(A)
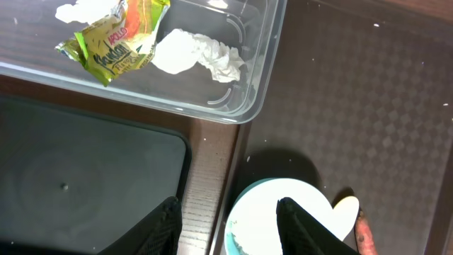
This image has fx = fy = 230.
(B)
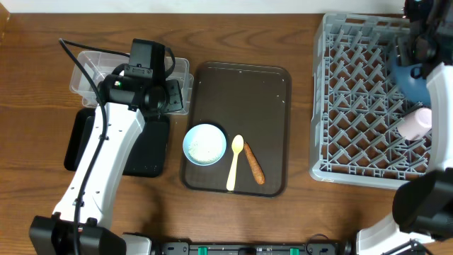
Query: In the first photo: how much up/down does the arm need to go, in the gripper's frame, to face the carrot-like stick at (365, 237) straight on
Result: 176 millimetres down in the tool frame.
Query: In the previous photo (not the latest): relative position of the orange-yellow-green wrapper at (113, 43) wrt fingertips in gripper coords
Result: 107 millimetres left, 50 millimetres up and 157 millimetres forward to get there.
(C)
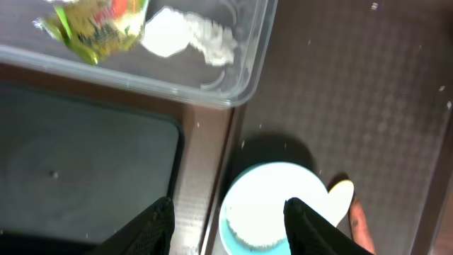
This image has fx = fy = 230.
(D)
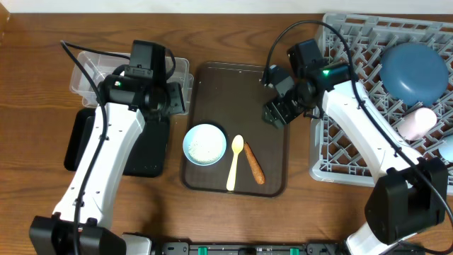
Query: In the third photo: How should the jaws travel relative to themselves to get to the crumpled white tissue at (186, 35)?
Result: Shift 42 millimetres left, 54 millimetres up and 176 millimetres forward.
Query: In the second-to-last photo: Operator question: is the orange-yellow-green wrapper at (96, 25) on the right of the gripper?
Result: nope
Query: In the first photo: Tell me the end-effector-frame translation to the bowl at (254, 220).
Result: It needs 33 millimetres right, 146 millimetres down and 126 millimetres forward.
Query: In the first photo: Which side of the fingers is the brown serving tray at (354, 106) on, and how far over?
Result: I'd say 161 millimetres right.
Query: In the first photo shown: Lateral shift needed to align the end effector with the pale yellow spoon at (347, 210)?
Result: 152 millimetres right or so.
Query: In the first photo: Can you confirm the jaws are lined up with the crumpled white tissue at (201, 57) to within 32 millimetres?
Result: nope
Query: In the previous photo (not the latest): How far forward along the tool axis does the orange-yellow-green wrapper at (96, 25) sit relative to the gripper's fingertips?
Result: 144 millimetres along the approach axis.
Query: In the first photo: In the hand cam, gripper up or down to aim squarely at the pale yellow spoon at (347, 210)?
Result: Shift down.
